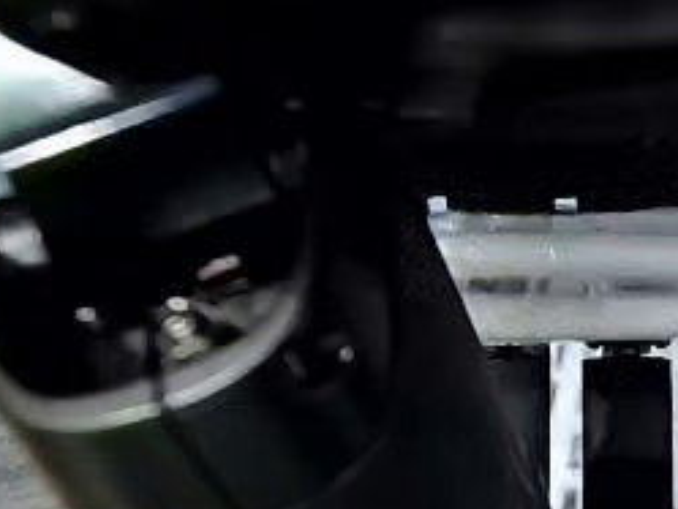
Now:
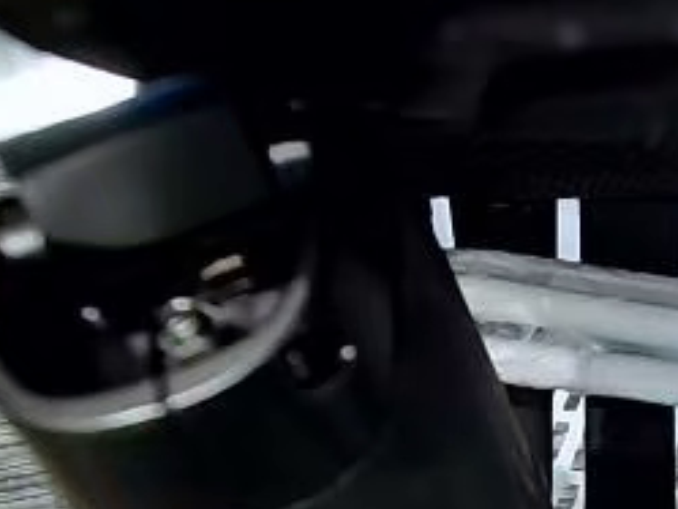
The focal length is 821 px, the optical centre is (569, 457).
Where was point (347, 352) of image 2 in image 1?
on the gripper
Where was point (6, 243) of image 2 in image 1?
on the gripper
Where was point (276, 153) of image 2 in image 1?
on the gripper
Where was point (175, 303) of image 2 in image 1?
on the gripper
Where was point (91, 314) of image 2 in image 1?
on the gripper
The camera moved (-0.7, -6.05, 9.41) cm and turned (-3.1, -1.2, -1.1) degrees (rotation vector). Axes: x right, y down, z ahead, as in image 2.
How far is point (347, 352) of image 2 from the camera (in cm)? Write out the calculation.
In image 1: it moves with the camera, so can't triangulate
Depth by eye ≈ 5.5 cm
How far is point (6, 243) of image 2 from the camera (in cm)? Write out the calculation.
In image 1: it moves with the camera, so can't triangulate
Depth by eye ≈ 5.4 cm
